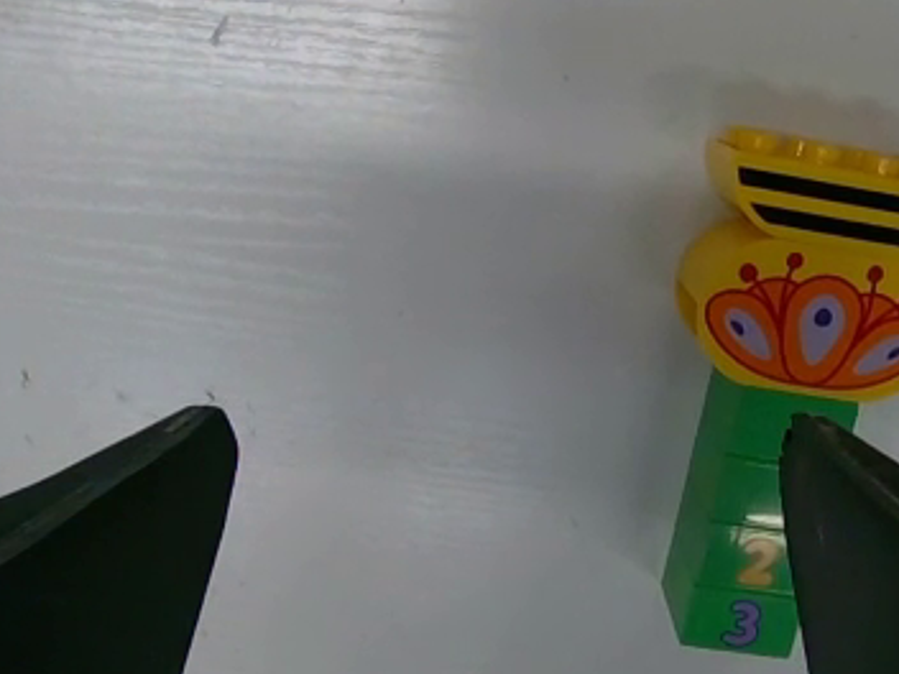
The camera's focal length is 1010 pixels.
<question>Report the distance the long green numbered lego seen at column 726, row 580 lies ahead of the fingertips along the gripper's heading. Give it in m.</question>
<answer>0.036 m along the approach axis.</answer>
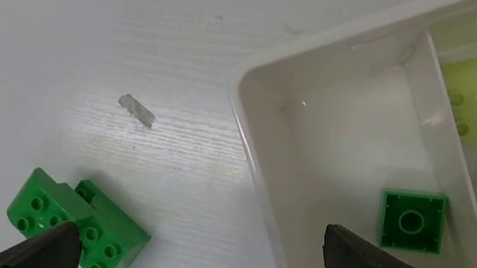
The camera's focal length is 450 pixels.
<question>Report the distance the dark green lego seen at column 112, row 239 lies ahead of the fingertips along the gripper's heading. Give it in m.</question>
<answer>0.065 m along the approach axis.</answer>
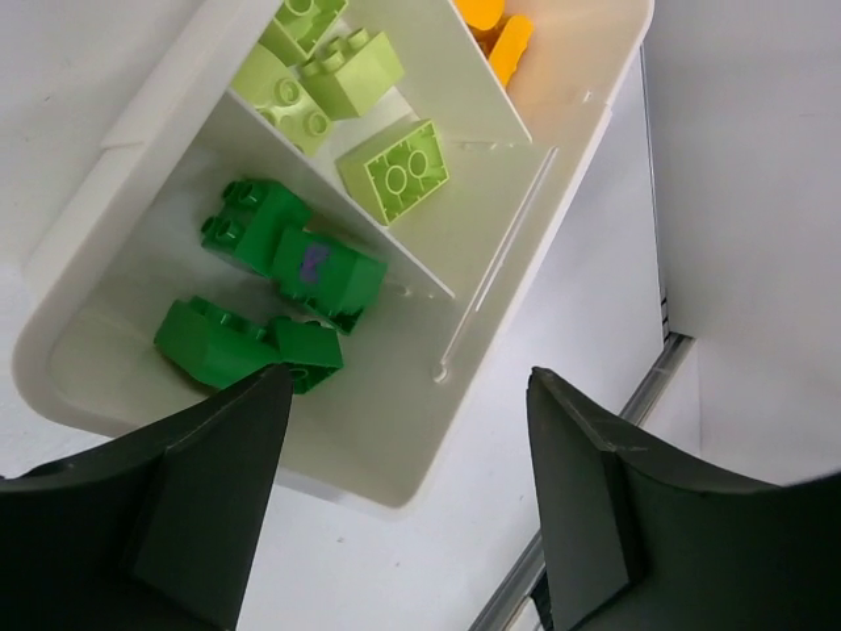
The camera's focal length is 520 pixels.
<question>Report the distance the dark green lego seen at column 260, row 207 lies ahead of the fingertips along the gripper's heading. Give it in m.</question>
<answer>0.067 m along the approach axis.</answer>
